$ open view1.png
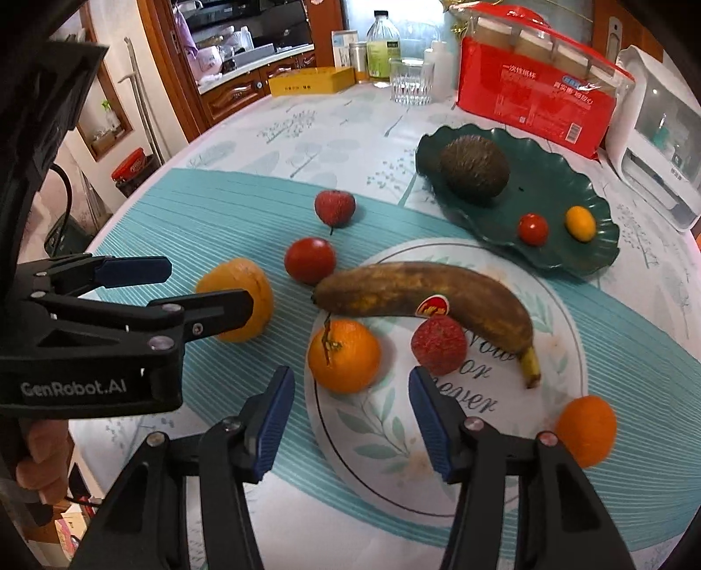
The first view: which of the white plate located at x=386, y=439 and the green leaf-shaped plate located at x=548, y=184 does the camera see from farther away the green leaf-shaped plate
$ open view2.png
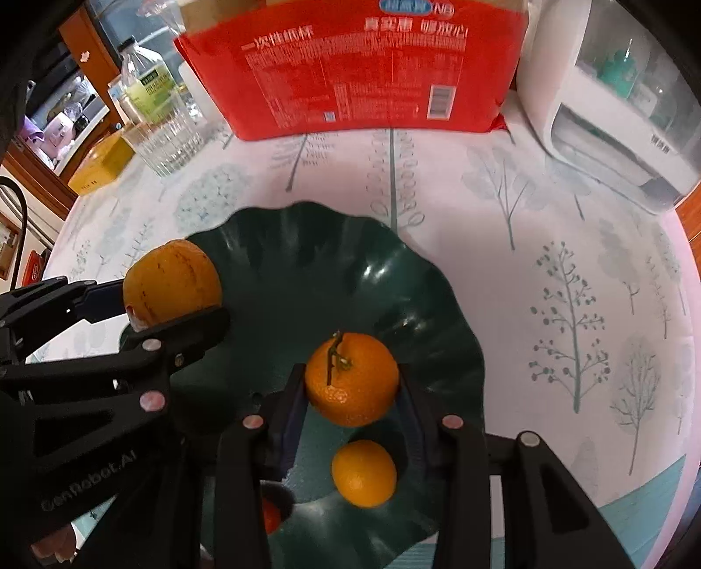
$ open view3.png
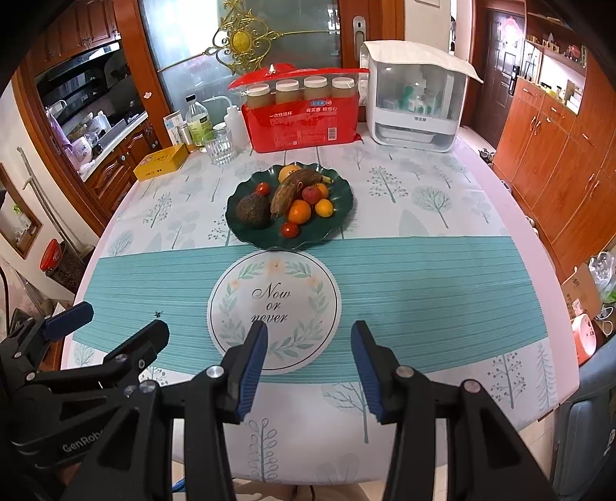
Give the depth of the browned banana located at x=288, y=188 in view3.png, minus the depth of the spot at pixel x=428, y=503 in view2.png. 10.9 inches
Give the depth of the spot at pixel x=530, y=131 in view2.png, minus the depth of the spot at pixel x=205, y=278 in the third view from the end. 2.8 inches
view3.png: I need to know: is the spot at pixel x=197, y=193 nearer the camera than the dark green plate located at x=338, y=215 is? no
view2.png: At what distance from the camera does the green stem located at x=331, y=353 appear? 4.0 inches
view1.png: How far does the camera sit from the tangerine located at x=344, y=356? 5.2 inches
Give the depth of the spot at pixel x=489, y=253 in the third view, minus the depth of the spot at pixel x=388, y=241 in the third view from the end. 5.7 inches
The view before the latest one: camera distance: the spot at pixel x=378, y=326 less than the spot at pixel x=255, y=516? no
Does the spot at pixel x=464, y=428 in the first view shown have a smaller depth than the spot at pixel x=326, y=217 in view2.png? yes
